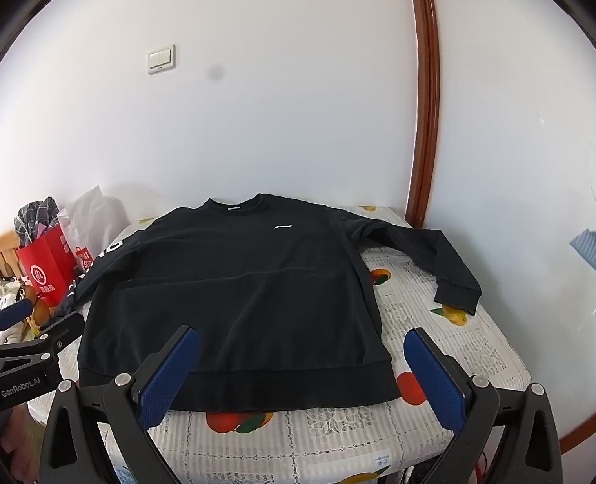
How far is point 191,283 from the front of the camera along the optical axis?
0.407 m

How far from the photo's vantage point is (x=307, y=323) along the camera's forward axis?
0.335m

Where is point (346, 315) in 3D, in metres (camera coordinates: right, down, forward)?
(0.072, 0.110, 0.348)

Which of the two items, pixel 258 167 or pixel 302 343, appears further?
pixel 258 167

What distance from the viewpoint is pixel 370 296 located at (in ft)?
1.214

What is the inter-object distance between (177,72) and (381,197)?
2.531ft

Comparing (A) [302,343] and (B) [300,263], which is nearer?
(A) [302,343]

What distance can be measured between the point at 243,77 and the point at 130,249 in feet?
1.804

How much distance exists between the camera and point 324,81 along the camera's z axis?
23.27 inches

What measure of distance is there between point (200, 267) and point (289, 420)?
1.111 ft

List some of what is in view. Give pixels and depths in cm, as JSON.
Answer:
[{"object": "fruit-print cloth", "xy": [434, 318], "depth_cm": 35.5}, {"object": "black long-sleeved sweatshirt", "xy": [234, 290], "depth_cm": 39.6}]

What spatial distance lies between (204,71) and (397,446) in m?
0.889

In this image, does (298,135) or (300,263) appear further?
(298,135)

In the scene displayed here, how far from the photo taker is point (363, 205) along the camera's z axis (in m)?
0.791

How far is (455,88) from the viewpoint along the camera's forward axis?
479mm

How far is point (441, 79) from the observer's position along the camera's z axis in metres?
0.525

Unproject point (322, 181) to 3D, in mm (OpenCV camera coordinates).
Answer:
(75, -190, 740)

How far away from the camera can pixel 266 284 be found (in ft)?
1.328
